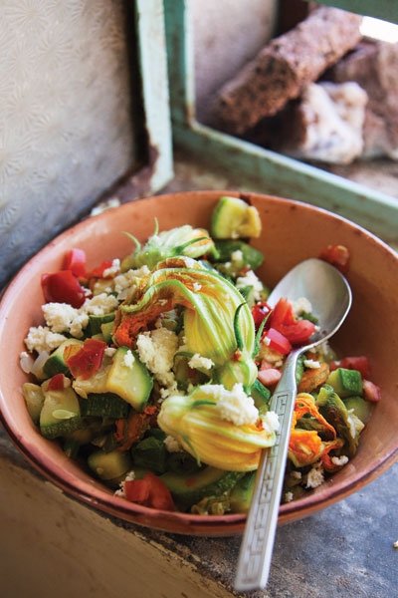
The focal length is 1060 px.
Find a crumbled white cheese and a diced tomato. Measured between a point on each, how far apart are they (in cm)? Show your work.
Crumbled white cheese: at (233, 404), depth ≈ 49.6 cm
Diced tomato: at (149, 492), depth ≈ 52.4 cm
Gap across the image ≈ 6.1 cm
Depth gap = 52.4 - 49.6 = 2.8 cm
Distance = √(gap across the image² + depth gap²) = √(6.1² + 2.8²) = 6.7 cm
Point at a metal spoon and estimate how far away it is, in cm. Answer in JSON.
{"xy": [283, 402], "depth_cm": 53.4}
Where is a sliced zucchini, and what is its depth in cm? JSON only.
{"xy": [200, 483], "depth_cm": 52.1}
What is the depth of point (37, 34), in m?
0.62
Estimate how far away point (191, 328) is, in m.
0.54
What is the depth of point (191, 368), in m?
0.54
